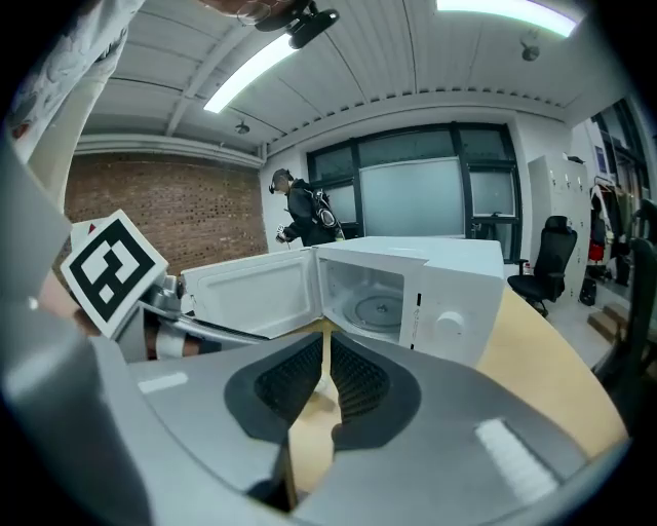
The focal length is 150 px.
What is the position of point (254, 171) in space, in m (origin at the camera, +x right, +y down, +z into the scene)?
(-1.658, -1.924, 2.956)

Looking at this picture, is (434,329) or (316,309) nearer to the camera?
(434,329)

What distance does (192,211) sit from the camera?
2081 mm

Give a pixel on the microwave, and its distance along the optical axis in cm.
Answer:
[411,288], 22.4 cm

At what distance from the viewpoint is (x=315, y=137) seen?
2.236 metres

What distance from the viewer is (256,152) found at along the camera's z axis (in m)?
2.720

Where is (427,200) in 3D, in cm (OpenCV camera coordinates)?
(141.6, -84.1, 196.8)

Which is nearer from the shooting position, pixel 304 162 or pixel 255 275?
pixel 255 275

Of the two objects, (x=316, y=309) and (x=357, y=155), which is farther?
(x=357, y=155)

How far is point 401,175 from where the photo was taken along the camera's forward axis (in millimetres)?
2058

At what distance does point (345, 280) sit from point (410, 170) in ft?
7.580

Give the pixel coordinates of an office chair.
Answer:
[551,257]

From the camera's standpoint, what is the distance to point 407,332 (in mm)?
241

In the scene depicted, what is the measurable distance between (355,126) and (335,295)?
2.530 metres

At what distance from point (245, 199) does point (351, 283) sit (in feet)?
10.679

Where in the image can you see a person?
(301,211)

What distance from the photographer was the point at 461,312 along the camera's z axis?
139mm

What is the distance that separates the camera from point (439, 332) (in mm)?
160

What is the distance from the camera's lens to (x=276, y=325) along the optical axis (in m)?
0.400

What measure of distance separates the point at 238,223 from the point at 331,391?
3.317m
